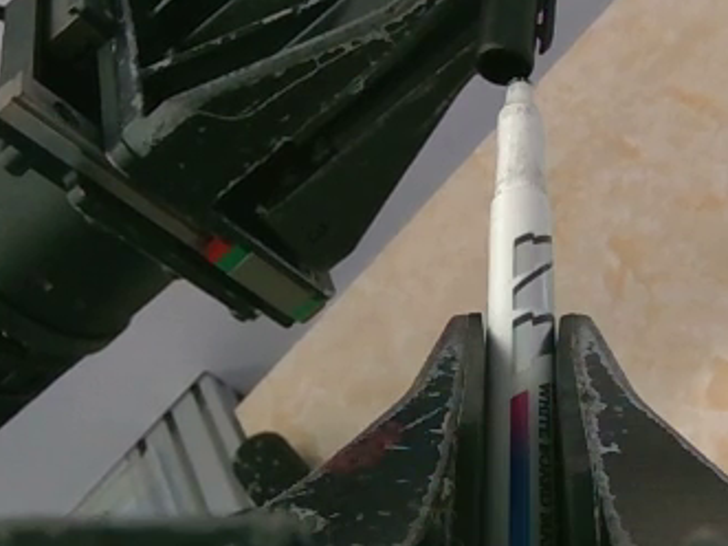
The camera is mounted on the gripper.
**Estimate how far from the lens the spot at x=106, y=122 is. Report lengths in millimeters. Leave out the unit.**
201

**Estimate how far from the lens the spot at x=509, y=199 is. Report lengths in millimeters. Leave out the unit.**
151

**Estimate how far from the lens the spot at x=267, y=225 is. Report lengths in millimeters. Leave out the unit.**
211

